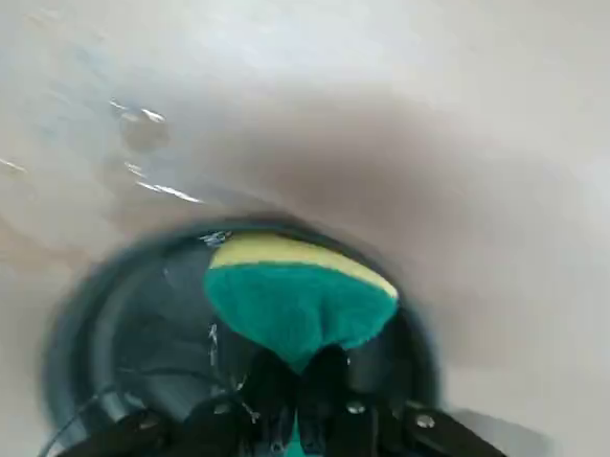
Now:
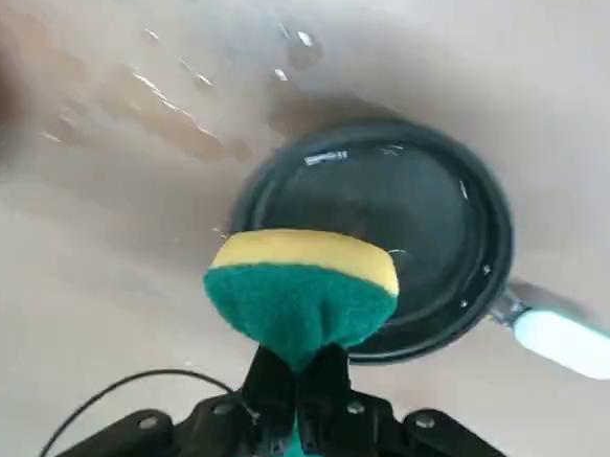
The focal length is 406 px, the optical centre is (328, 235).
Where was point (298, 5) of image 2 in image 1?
[130, 74]
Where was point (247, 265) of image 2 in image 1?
moved
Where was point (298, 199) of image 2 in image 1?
[155, 315]
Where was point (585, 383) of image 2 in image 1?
out of view
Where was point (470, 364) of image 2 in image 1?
out of view
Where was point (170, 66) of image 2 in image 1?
out of view
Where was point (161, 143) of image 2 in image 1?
out of view
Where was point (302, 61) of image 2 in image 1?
[142, 141]
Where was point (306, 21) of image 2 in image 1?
[143, 94]
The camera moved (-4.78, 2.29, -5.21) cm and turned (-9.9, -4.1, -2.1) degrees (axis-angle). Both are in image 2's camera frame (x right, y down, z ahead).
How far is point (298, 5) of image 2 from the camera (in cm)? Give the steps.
Match in image 1: (130, 74)
Lens distortion: small
Corrected for the turn = (130, 74) rotated by (9.9, 4.1, 2.1) degrees = (157, -14)
Shift in x = 157 - 298 = -141 px
Pixels from centre = 157 - 328 = -171 px
Depth = (focal length * move right - pixels from centre * move ahead) / shift = (406 * (-4.78) - (-171) * (-5.21)) / (-141) = (-1940.68 - 890.91) / (-141) = -2831.59 / (-141) = 20.1 cm
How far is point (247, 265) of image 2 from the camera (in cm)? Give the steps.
Match in image 1: it moved, so can't triangulate
Depth by eye ≈ 13.7 cm
